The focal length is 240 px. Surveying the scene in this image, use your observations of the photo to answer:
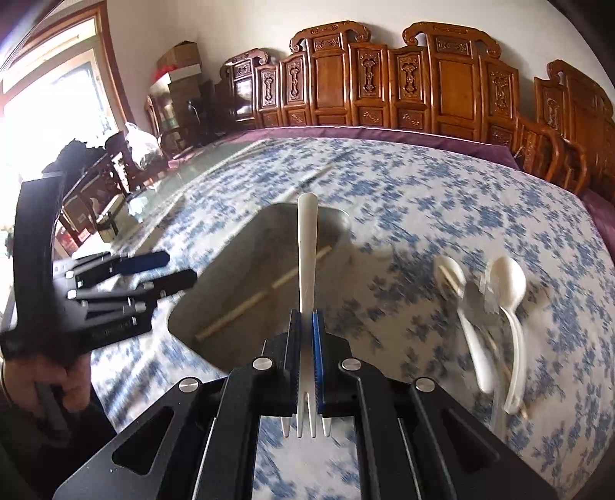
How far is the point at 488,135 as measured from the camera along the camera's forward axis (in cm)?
76.3

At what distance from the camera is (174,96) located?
1.314 m

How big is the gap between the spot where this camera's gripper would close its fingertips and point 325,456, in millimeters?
116

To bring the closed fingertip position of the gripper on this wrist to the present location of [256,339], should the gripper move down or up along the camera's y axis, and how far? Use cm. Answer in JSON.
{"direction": "down", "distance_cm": 4.3}

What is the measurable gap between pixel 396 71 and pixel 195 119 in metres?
1.410

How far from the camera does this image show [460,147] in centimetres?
76.4

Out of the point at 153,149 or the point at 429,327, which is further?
the point at 153,149

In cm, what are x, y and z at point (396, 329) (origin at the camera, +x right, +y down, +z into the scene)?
(8.5, 6.6, 20.5)

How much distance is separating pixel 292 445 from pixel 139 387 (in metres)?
0.185

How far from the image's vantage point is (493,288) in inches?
7.58

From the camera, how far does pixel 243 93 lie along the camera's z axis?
4.594 ft

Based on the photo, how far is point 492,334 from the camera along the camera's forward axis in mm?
171

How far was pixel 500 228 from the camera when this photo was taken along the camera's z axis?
0.268 meters

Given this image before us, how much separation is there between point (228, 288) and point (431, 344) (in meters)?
0.226

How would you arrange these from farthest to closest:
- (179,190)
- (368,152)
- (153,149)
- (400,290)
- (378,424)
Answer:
1. (153,149)
2. (179,190)
3. (368,152)
4. (400,290)
5. (378,424)

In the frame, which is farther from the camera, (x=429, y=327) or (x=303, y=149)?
(x=303, y=149)

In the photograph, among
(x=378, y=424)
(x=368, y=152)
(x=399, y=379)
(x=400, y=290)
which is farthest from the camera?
(x=368, y=152)

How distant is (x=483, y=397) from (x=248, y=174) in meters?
0.598

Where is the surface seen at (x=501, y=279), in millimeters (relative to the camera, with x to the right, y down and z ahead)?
(216, 22, 195)

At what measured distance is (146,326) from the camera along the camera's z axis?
116mm

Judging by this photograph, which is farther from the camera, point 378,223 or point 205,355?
point 378,223

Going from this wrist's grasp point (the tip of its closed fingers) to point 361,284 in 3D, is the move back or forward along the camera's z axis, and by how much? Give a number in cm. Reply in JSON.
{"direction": "forward", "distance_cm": 12.2}

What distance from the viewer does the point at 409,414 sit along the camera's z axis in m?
0.061

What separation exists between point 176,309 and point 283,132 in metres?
1.292

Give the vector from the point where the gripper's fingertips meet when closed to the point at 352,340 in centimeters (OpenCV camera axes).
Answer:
(4.2, 3.8, 7.8)

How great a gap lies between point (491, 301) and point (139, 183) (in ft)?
5.988

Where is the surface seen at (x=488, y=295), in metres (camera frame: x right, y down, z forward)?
(0.188, 0.037, 0.189)
